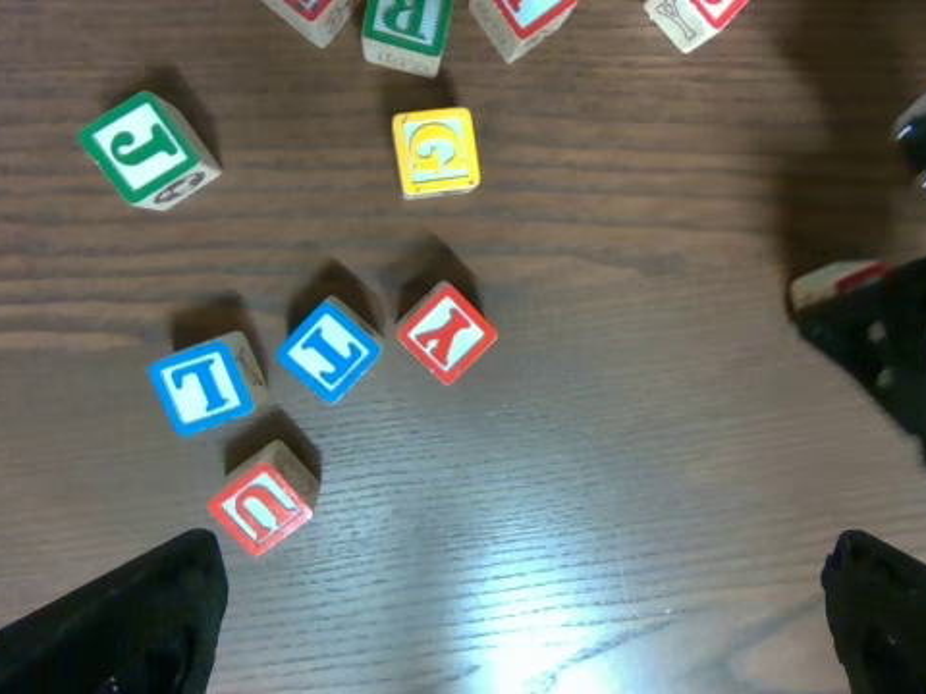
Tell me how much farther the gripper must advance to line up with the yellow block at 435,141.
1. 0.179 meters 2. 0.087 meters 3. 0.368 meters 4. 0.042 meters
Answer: 1
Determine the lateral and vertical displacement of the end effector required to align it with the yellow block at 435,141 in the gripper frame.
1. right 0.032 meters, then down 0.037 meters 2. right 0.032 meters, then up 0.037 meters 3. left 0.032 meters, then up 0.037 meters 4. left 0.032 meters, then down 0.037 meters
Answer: 3
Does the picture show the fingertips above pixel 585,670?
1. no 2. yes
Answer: 2
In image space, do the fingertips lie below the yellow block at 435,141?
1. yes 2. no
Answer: 1
